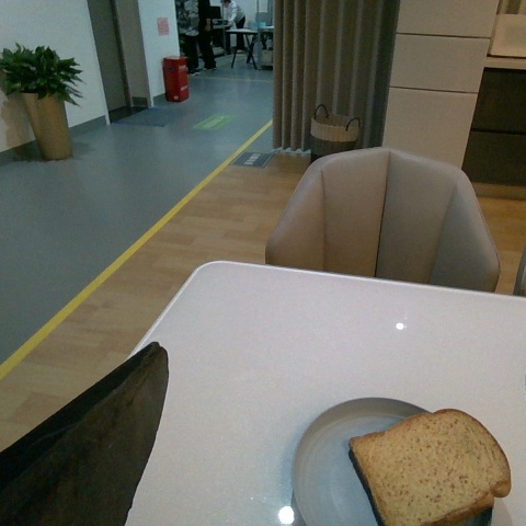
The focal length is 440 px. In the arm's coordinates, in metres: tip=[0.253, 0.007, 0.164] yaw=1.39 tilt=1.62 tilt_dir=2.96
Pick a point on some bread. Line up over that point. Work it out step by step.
Bread: at (429, 466)
Where the gripper would land: below the picture
Gap right in the picture ≈ 0.129 m
Gap up in the picture ≈ 0.219 m
Picture right, in the arm's axes = (cos(yaw), sin(yaw)) = (cos(1.39), sin(1.39)) = (0.180, 0.984)
Picture up, in the arm's axes = (-sin(yaw), cos(yaw)) = (-0.984, 0.180)
Move = gap right · picture right + gap up · picture up = 0.129 · (0.180, 0.984) + 0.219 · (-0.984, 0.180) = (-0.192, 0.166) m
Target = tip + move = (0.253, 0.007) + (-0.192, 0.166) = (0.061, 0.173) m
Length of the move = √((-0.192)² + 0.166²) = 0.254 m
Already lined up (within 0.02 m)? 0.254 ≥ 0.02, so no
